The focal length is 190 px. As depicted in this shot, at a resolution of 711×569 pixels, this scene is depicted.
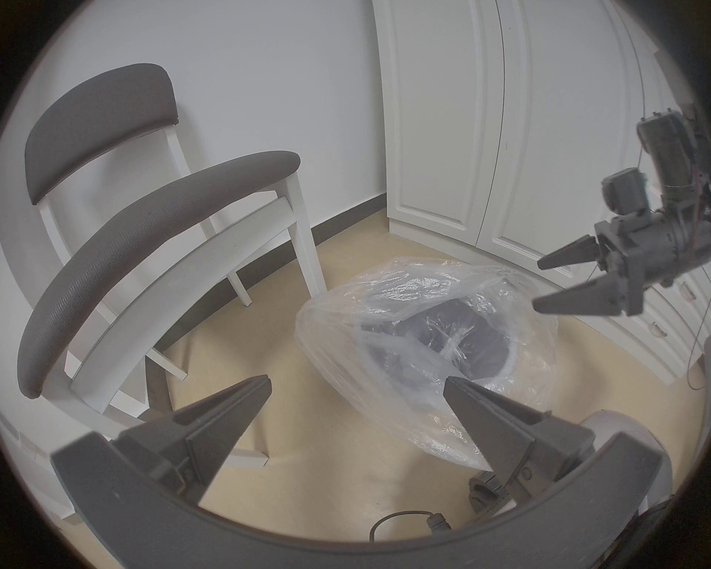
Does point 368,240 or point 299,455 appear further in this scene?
point 368,240

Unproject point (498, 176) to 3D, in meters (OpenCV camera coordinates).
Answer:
(0.413, -0.312, 0.424)

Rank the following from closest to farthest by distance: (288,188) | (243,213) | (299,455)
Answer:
(288,188), (299,455), (243,213)

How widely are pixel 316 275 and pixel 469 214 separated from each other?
55.4 cm

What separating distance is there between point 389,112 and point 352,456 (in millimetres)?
976

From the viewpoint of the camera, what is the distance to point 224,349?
1.641 ft

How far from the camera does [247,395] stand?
68 mm

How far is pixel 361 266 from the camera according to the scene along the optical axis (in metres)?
0.727

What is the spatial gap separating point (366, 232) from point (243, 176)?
0.802 m

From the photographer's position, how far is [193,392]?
39.9cm

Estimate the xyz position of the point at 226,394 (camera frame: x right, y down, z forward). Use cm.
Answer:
(-5.2, 4.4, 6.2)

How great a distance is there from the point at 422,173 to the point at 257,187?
2.050ft

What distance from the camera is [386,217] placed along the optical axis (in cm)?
101.9

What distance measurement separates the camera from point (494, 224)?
51.7 cm

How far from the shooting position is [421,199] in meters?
0.662

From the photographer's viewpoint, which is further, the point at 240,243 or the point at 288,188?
the point at 288,188

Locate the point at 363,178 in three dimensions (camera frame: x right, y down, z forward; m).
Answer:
(0.039, -0.538, 0.895)

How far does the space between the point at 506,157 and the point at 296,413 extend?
0.842m

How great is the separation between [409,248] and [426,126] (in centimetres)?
46.7

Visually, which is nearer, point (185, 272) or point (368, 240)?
point (185, 272)

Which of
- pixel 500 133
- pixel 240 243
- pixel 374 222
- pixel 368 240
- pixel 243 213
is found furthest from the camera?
pixel 374 222

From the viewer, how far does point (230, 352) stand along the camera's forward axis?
1.618 ft

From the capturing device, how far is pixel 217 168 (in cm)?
13.4
